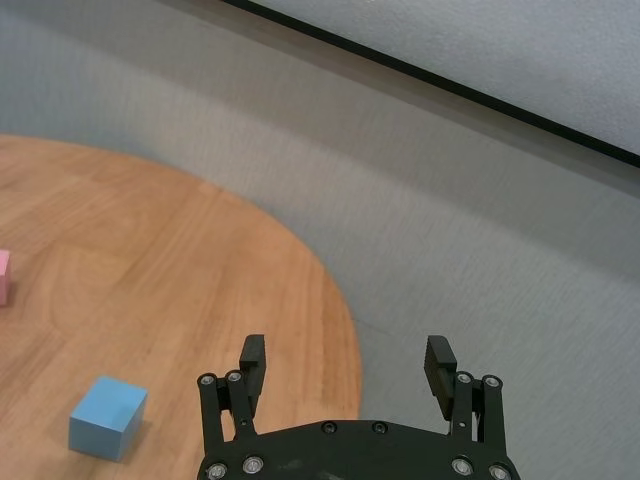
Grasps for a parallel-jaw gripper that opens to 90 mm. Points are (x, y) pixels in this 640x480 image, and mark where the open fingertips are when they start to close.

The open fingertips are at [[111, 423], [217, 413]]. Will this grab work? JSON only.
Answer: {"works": false, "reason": "finger_hits_object"}

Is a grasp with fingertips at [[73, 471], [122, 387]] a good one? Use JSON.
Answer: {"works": true}

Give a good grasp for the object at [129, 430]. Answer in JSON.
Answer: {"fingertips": [[65, 414], [151, 438]]}

